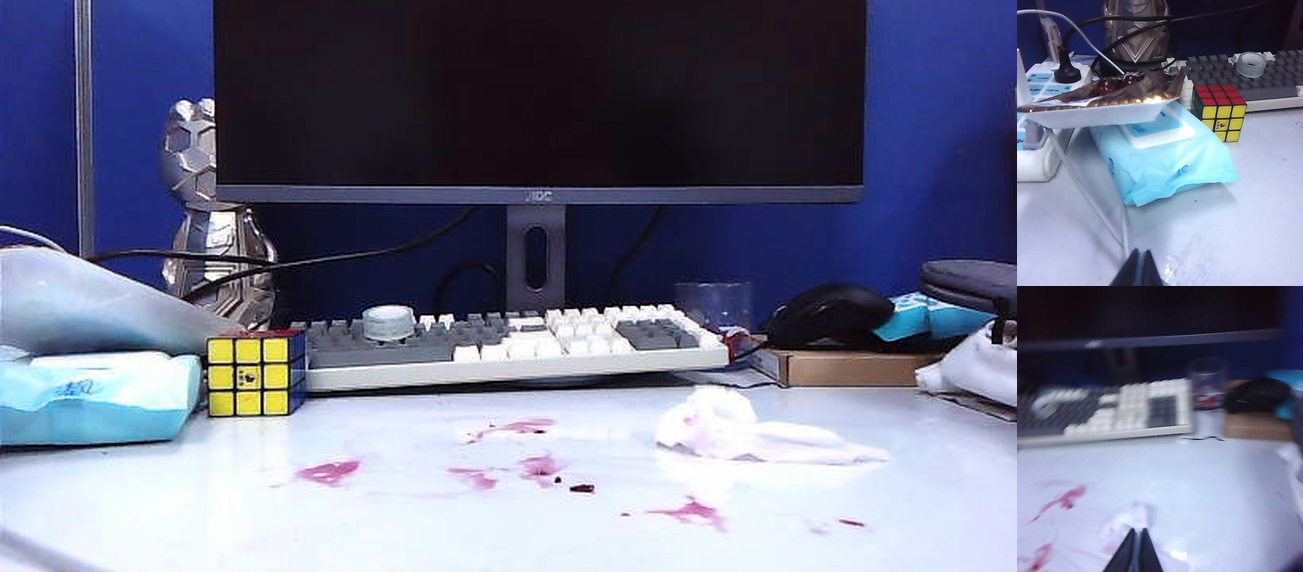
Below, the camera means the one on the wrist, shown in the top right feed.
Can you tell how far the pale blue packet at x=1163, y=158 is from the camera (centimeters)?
25.0 cm.
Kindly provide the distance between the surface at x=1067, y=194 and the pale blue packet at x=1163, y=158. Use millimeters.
108 mm.
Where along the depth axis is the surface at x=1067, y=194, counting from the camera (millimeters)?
278 mm.
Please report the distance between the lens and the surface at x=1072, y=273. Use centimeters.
21.3 cm.
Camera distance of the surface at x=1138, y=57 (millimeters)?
480 mm.
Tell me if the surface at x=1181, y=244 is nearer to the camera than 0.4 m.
Yep.
